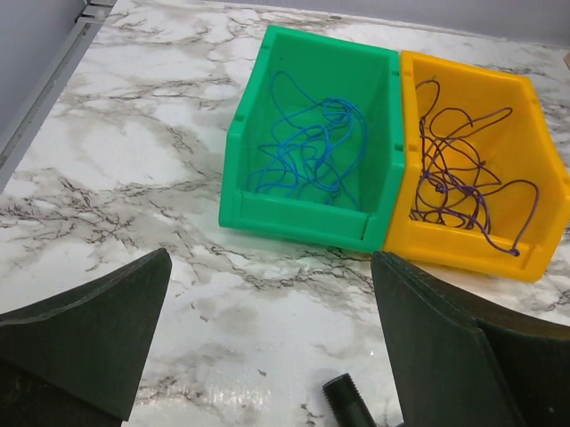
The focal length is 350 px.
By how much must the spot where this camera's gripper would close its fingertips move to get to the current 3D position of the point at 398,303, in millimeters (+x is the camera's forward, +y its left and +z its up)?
(-29, -45, -11)

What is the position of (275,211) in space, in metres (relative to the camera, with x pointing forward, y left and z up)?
(0.246, 0.008, 0.005)

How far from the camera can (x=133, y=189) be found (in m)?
0.29

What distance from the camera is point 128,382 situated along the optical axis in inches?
4.40

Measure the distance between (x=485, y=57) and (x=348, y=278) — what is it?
0.41 metres

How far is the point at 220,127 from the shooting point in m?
0.34

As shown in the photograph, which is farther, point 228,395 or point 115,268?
point 115,268

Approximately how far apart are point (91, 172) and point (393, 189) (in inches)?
9.83

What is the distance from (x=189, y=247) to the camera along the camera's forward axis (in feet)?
0.89

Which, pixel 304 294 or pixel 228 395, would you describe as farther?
pixel 304 294

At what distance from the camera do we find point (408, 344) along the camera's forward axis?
11.2 centimetres

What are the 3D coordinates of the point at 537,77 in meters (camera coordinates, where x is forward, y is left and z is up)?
(0.460, -0.334, 0.187)

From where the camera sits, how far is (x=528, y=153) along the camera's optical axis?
279mm

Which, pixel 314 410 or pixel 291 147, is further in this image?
pixel 291 147

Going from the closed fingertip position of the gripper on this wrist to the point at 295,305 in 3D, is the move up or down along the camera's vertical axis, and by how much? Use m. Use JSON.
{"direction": "down", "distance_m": 0.045}

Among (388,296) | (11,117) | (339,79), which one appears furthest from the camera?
(11,117)

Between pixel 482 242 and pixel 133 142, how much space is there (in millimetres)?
306

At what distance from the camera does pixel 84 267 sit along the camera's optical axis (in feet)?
0.83

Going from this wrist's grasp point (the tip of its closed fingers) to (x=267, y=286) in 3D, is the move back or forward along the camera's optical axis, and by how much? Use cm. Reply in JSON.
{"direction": "forward", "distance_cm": 11.0}

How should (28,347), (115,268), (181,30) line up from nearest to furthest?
(28,347) < (115,268) < (181,30)

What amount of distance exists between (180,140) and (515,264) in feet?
0.99

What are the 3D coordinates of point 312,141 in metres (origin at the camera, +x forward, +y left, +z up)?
(0.343, -0.024, 0.075)

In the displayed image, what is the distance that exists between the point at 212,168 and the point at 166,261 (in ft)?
0.58

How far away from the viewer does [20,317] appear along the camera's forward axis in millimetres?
77

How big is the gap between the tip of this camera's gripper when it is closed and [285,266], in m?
0.12

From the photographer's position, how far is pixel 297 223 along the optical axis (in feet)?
0.81

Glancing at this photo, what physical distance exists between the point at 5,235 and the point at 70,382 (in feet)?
0.79
